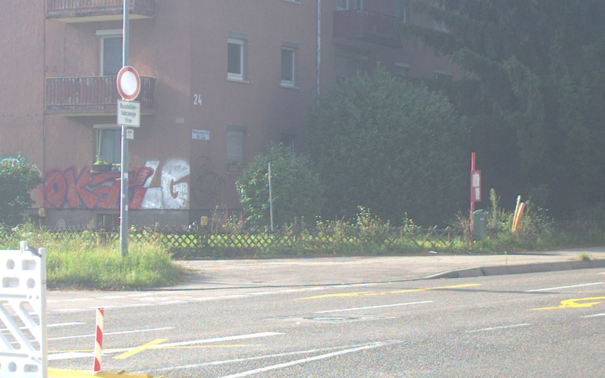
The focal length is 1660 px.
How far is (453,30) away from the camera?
6483 centimetres

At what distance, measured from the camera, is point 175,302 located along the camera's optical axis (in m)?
24.2

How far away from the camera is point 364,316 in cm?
2103

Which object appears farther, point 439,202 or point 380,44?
point 380,44

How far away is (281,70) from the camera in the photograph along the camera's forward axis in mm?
52257

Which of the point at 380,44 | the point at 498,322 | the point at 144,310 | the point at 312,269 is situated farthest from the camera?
the point at 380,44

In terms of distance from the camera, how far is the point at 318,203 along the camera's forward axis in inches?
1808

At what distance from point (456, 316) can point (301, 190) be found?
24969mm

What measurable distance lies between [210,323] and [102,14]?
29.7m

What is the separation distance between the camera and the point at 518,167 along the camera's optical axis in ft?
176

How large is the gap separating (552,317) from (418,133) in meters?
28.8

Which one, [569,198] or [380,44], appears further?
[380,44]

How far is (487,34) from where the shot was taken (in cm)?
5342

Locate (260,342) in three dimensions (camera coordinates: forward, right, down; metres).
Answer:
(17.10, -0.44, 1.57)

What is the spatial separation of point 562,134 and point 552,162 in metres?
0.92

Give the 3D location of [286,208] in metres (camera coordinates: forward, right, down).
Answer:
(46.01, -0.45, 0.53)

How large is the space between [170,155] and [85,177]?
3.08m

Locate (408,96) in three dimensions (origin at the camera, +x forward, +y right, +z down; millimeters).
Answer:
(50449, 3200, -2762)

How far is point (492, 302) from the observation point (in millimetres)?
24072

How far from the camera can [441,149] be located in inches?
1961

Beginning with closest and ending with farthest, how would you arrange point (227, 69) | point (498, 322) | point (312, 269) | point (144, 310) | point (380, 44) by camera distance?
point (498, 322), point (144, 310), point (312, 269), point (227, 69), point (380, 44)

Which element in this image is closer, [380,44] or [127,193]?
[127,193]

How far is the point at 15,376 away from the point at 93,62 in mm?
38471
